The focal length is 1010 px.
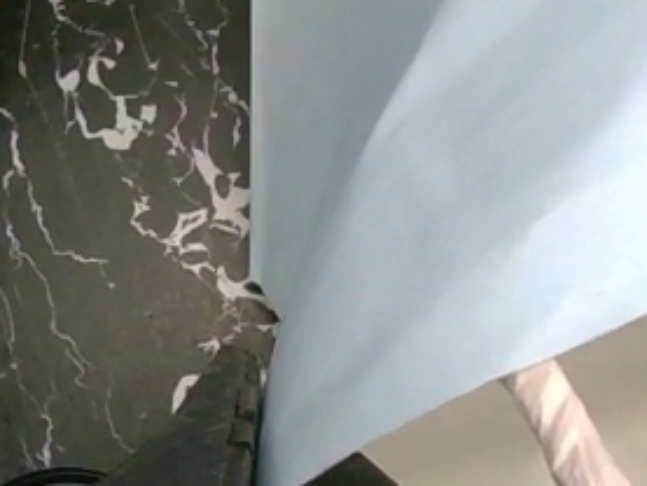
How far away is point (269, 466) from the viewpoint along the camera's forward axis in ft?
0.323

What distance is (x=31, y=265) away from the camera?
38.7 cm

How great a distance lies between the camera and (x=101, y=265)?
38.9 centimetres

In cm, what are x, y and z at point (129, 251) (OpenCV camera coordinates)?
(-7.6, 0.3, 39.1)

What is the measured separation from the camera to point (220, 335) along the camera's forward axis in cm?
38.9

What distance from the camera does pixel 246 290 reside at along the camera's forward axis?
39.2 cm

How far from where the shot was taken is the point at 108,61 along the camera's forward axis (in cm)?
40.4

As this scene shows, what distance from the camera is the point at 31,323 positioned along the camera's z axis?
1.257 ft

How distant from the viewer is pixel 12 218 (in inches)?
15.33

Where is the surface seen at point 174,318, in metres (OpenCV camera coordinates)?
(-0.058, 0.029, 0.389)

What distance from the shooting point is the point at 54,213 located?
391 millimetres
